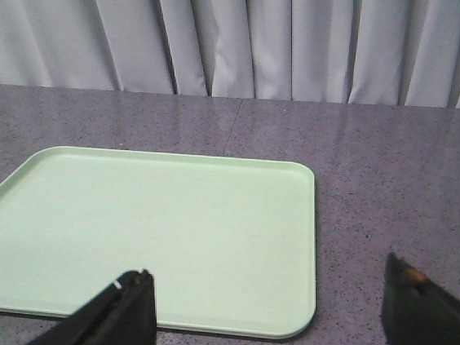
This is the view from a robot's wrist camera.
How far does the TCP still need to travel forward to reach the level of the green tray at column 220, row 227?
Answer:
0.300 m.
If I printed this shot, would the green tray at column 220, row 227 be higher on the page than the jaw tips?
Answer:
Yes.
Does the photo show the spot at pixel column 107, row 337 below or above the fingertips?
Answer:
Below.
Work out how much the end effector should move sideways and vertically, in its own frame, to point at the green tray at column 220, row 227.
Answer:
0.047 m left, 0.127 m down.
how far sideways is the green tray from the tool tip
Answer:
0.047 m left.
